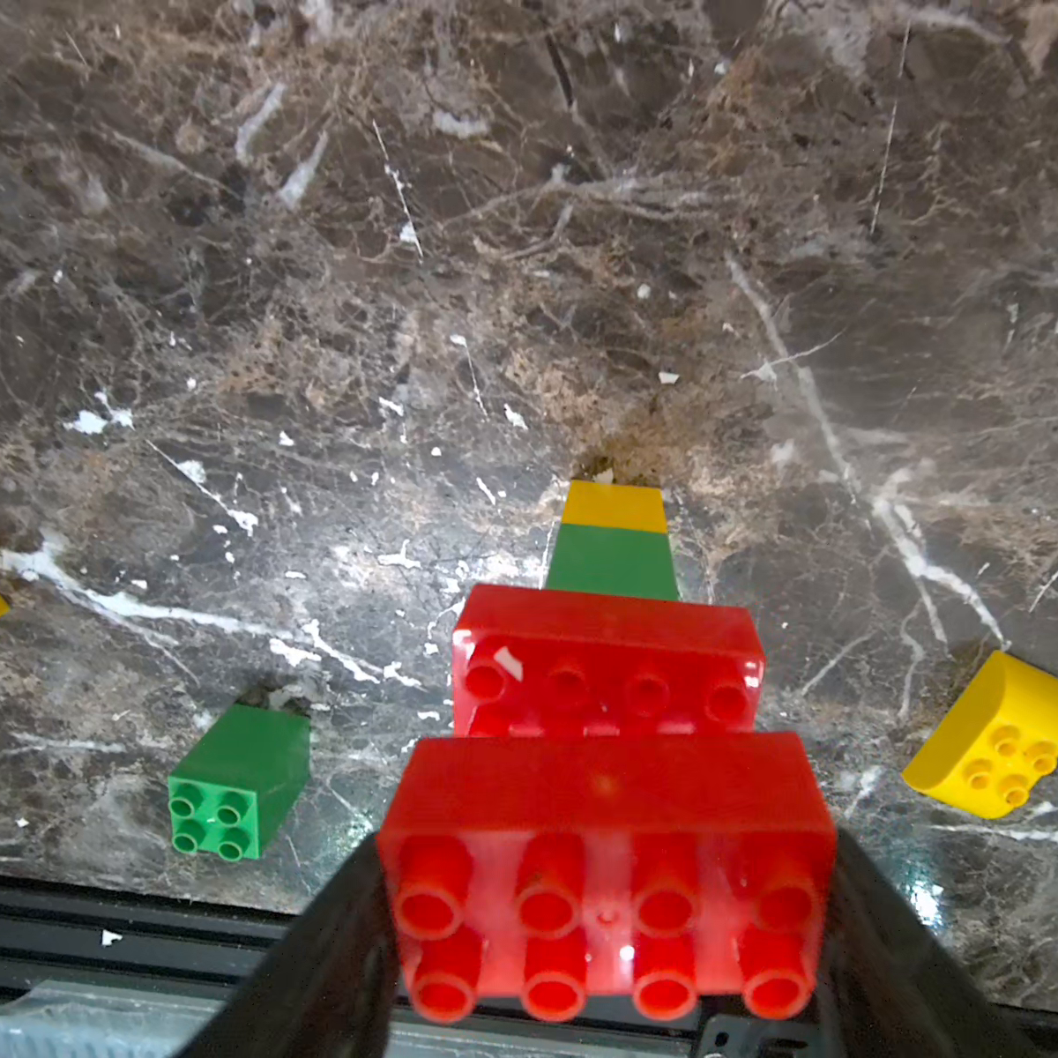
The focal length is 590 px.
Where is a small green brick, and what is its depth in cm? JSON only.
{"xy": [234, 787], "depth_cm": 21.0}
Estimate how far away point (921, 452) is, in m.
0.201
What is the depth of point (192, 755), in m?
0.218
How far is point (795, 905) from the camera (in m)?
0.082
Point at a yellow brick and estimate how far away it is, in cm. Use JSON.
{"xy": [997, 743], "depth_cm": 21.5}
